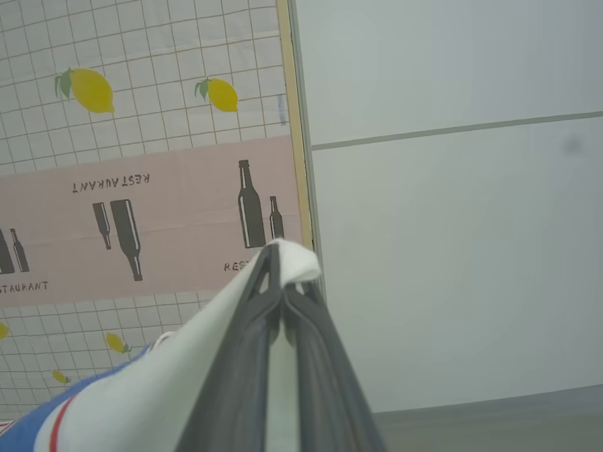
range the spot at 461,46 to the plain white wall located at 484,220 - 0.422 meters
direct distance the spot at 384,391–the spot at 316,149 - 0.729 meters
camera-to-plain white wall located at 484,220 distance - 0.835 meters
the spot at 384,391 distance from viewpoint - 0.938 meters
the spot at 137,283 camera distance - 0.656 meters
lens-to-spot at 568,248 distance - 0.869 meters
